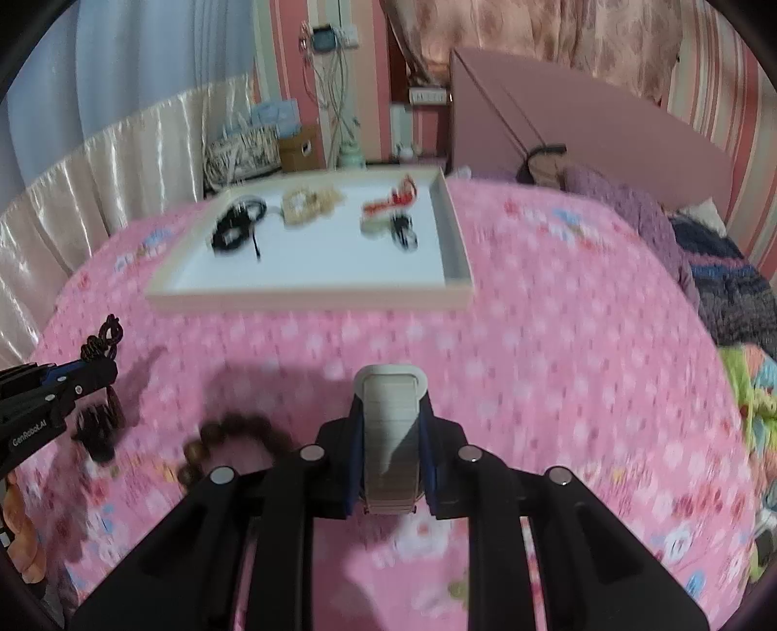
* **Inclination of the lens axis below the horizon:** 49 deg
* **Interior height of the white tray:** 1.2 inches
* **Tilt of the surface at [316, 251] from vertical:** 89 deg
